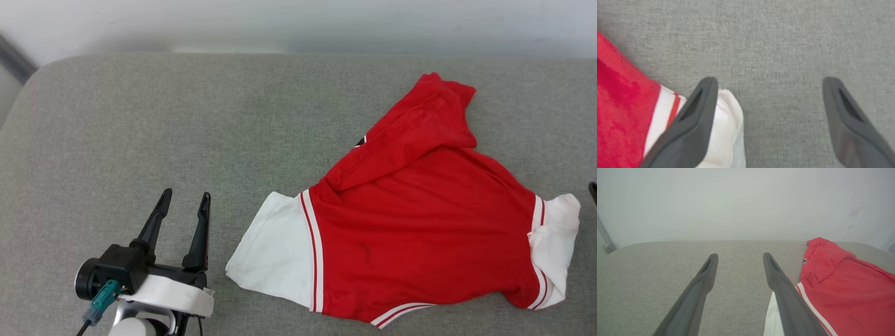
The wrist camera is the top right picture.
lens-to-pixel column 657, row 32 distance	196 mm
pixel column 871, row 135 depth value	80 mm
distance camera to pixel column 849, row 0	223 mm
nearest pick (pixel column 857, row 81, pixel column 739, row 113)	pixel column 739, row 113
